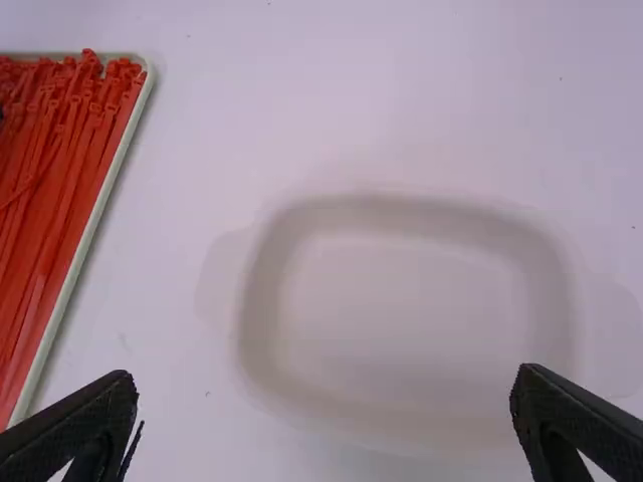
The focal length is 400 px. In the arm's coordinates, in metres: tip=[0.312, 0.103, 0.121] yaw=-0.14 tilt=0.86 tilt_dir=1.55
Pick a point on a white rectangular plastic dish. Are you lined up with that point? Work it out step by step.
White rectangular plastic dish: pixel (38, 362)
Where the gripper would land, going straight down: (363, 401)
Error right in the image ≈ -0.223 m
Error up in the image ≈ 0.028 m
Image right, in the arm's axes = (cos(yaw), sin(yaw)) = (cos(-0.14), sin(-0.14)) = (0.990, -0.140)
Image up, in the arm's axes = (-sin(yaw), cos(yaw)) = (0.140, 0.990)
Move = error right × image right + error up × image up = -0.223 × (0.990, -0.140) + 0.028 × (0.140, 0.990) = (-0.217, 0.059) m
New position = tip + move = (0.312, 0.103) + (-0.217, 0.059) = (0.095, 0.162) m
Length of the move = √((-0.217)² + 0.059²) = 0.225 m
Lined up (within 0.02 m)? 0.225 ≥ 0.02, so no
